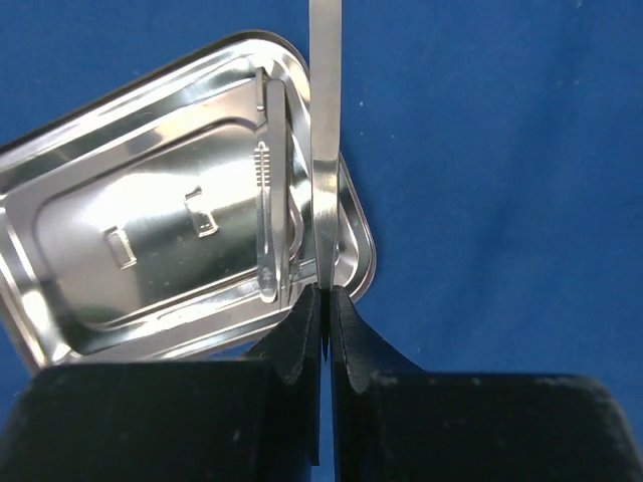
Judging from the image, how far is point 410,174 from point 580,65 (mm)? The distance is about 102 mm.
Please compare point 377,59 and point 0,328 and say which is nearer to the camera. Point 377,59 is the nearer one.
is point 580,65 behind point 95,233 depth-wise nope
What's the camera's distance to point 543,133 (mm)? Looks like 211 mm.
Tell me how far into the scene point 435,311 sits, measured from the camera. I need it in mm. Depth: 235 mm.
